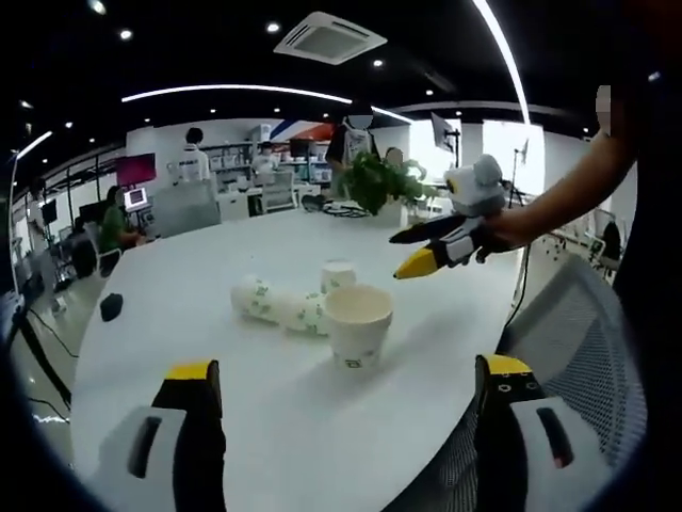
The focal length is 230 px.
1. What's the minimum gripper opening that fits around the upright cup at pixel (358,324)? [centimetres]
6.4cm
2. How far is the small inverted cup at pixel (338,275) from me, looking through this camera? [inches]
13.1in
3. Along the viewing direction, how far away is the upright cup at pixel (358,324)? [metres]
0.200m
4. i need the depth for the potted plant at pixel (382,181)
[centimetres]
80.5cm
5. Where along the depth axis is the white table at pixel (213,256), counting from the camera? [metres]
0.616m
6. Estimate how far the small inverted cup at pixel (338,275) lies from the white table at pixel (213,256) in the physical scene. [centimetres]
49.2cm
